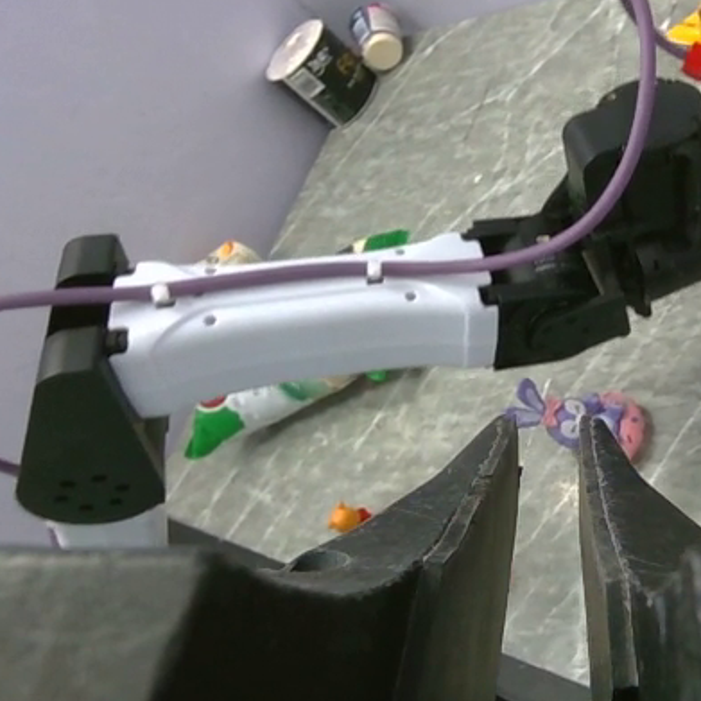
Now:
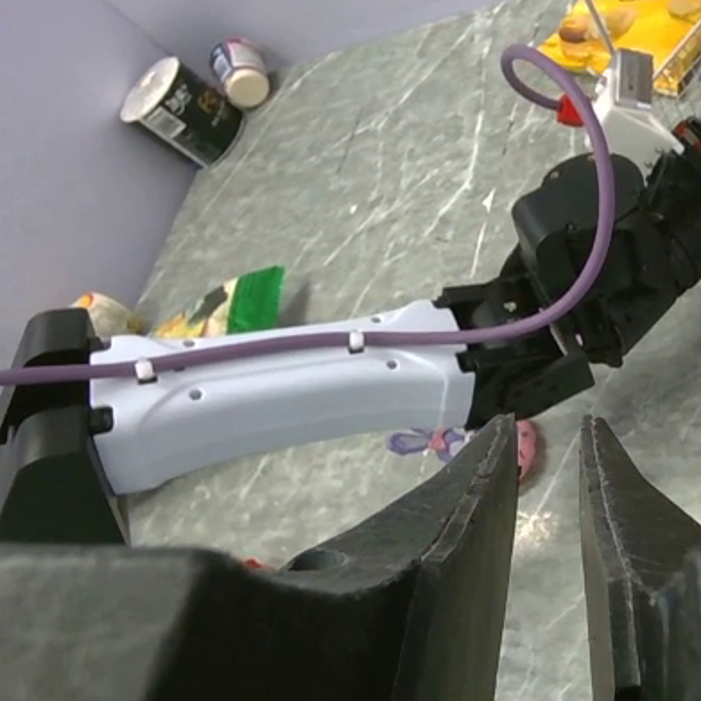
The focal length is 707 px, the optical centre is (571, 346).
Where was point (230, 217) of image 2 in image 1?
[359, 178]
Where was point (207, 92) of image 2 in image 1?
[345, 54]
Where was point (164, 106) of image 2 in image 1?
[306, 67]
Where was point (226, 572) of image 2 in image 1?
on the gripper
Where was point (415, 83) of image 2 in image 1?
[546, 55]
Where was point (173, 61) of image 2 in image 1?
[317, 24]
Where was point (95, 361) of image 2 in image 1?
moved
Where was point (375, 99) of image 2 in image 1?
[505, 69]
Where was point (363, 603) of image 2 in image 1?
on the gripper
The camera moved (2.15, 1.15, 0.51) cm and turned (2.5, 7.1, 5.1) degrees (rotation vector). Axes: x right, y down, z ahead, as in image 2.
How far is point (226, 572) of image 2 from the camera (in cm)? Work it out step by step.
Same point in image 1: it moves with the camera, so can't triangulate
Estimated depth ≈ 3.4 cm
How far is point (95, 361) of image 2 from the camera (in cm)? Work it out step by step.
Same point in image 1: it moved, so can't triangulate
Estimated depth ≈ 32.2 cm
